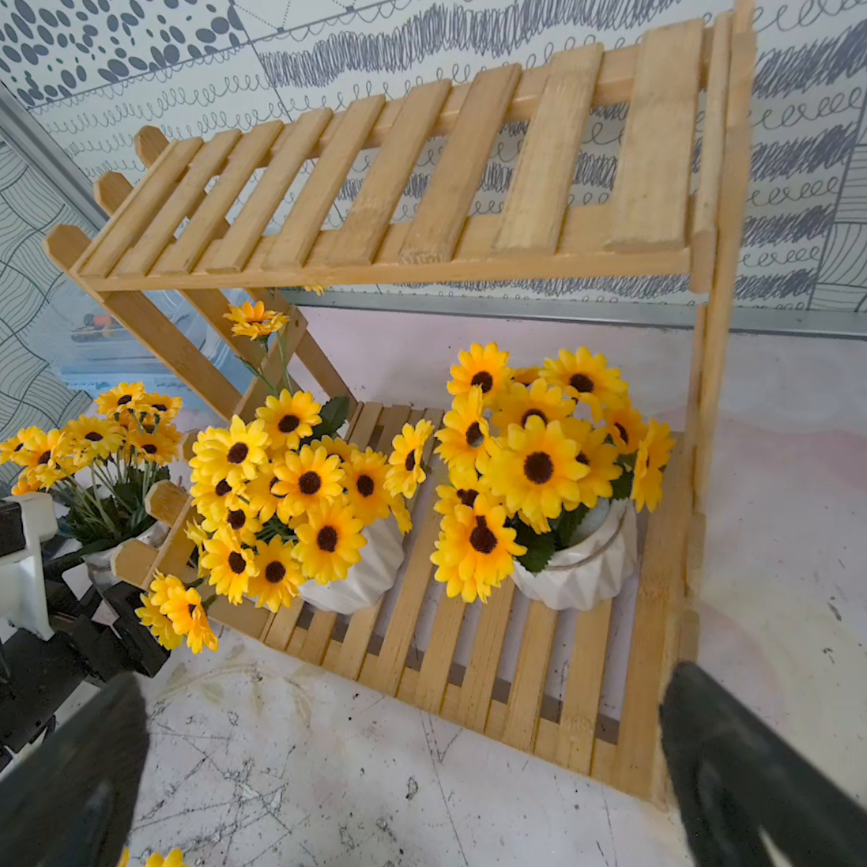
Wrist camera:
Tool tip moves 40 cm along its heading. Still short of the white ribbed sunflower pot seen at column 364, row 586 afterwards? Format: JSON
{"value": false}

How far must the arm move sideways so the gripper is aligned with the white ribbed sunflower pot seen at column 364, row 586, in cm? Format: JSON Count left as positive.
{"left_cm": 2.4}

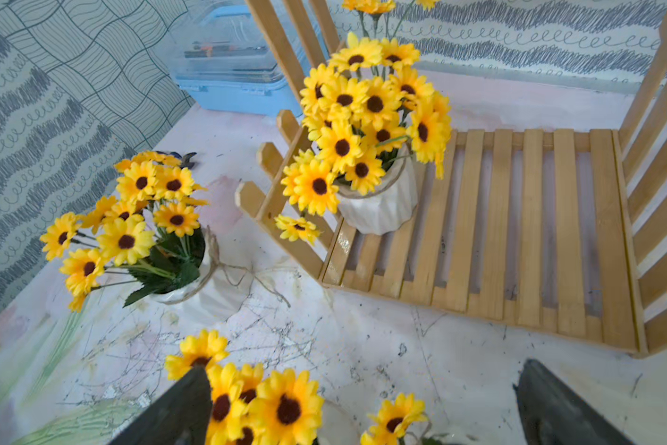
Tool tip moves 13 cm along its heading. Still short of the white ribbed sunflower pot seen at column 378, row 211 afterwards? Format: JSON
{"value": true}

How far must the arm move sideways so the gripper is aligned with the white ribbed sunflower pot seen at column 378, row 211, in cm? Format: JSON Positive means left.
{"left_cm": -1.6}

